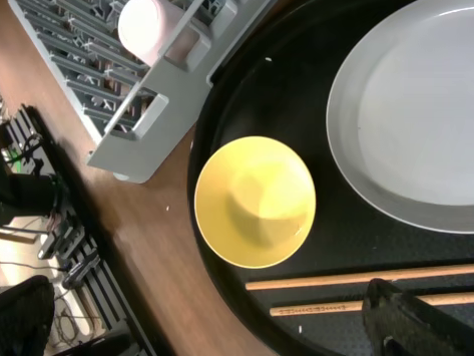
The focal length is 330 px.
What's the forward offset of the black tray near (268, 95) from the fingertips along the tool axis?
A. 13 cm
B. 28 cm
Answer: B
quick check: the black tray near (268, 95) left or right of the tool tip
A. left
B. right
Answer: B
